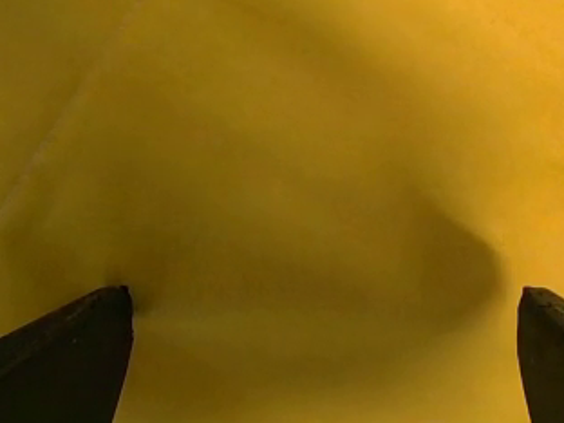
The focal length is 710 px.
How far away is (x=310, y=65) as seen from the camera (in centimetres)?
12.8

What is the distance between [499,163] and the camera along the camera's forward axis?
14.3 cm

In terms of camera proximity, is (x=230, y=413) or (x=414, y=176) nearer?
(x=414, y=176)

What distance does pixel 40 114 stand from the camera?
0.126 meters

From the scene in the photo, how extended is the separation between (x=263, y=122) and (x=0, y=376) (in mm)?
61

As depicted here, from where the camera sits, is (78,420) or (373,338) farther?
(373,338)

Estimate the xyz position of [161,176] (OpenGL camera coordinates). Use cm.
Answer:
(-2.2, 0.6, -13.4)

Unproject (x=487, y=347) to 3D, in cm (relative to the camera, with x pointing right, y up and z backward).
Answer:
(5.0, -3.3, -16.7)

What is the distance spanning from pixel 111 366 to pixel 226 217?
3.7 cm

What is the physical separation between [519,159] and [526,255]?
0.025m

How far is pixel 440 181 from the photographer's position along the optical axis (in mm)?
143

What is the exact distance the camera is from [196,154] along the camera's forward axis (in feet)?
0.436

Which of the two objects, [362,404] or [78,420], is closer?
[78,420]

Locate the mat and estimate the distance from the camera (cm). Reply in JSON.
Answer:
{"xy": [376, 20], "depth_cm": 12.5}

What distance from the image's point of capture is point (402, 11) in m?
0.125

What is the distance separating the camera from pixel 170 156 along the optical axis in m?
0.133

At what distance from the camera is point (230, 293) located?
149 millimetres
